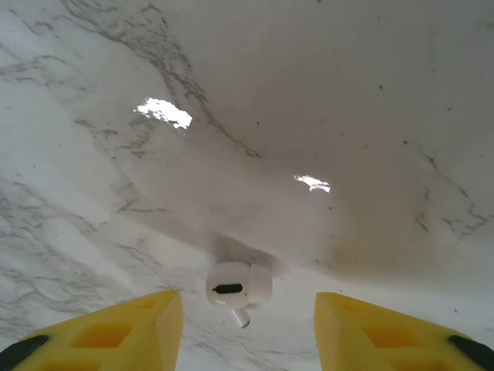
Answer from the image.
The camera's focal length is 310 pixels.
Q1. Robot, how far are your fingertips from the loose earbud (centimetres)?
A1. 0.6

